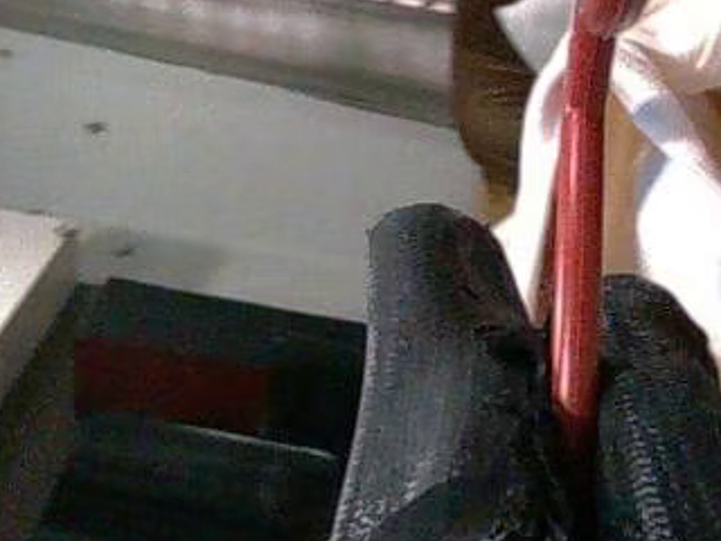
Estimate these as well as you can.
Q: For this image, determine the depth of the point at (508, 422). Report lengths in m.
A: That's 0.063 m.
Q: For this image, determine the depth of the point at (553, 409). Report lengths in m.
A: That's 0.069 m.
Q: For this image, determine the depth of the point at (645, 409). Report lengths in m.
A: That's 0.066 m.
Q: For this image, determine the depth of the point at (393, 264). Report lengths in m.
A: That's 0.084 m.
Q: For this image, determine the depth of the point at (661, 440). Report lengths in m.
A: That's 0.064 m.
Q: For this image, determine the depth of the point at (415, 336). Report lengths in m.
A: That's 0.073 m.
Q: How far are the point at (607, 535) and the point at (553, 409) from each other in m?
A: That's roughly 0.011 m.
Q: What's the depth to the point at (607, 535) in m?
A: The point at (607, 535) sits about 0.062 m away.
